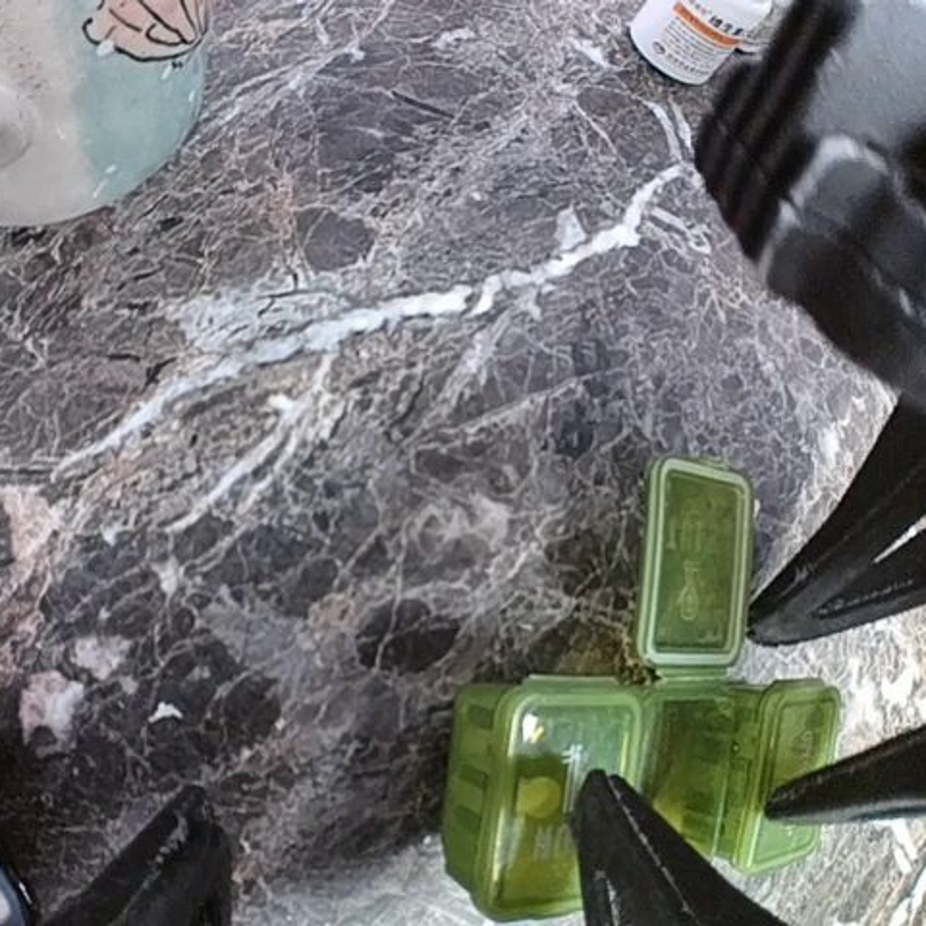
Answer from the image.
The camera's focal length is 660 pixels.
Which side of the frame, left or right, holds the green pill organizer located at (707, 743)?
right
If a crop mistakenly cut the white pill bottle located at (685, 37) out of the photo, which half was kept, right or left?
left
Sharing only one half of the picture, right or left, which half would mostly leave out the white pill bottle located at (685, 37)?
left
